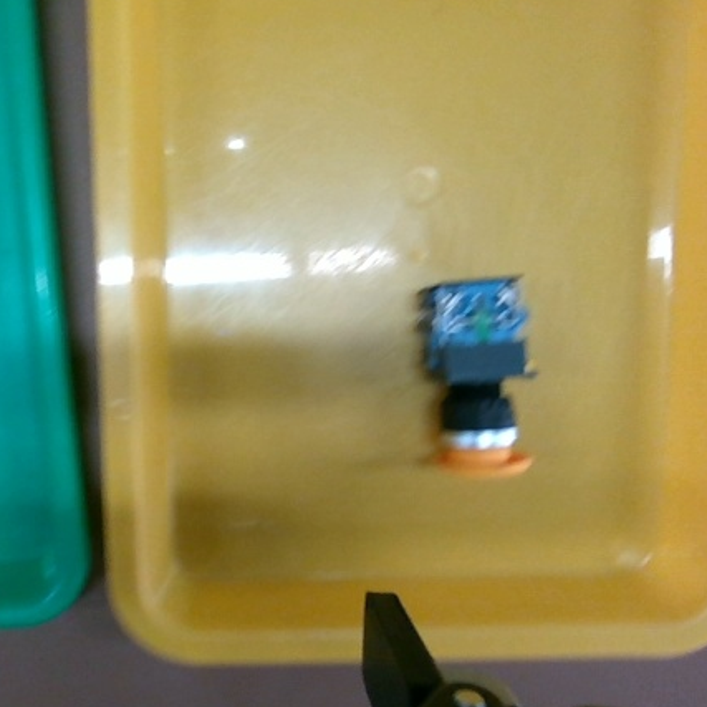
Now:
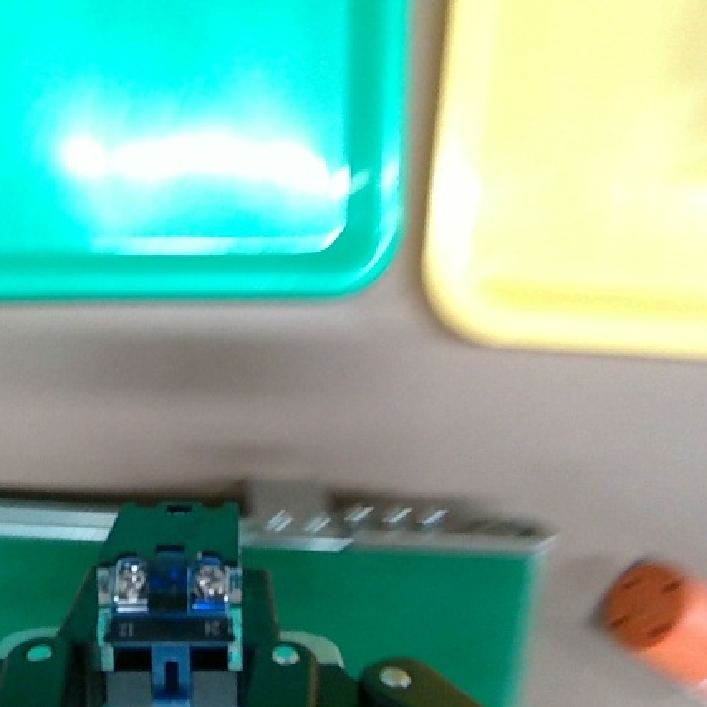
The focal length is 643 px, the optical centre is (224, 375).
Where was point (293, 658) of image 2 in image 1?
on the gripper
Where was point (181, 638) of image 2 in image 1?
moved
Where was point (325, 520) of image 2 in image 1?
out of view
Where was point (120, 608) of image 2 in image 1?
moved
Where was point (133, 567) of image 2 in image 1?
moved
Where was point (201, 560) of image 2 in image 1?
out of view
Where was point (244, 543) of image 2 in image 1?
out of view
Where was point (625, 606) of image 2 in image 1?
out of view
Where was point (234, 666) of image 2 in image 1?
moved
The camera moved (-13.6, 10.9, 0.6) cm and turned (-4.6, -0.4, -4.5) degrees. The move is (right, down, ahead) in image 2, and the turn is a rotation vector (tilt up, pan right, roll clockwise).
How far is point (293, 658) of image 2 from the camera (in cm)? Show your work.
Match in image 1: it moves with the camera, so can't triangulate
Estimated depth: about 11.6 cm
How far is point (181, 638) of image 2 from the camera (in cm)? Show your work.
Match in image 1: it moved, so can't triangulate
Estimated depth: about 11.9 cm
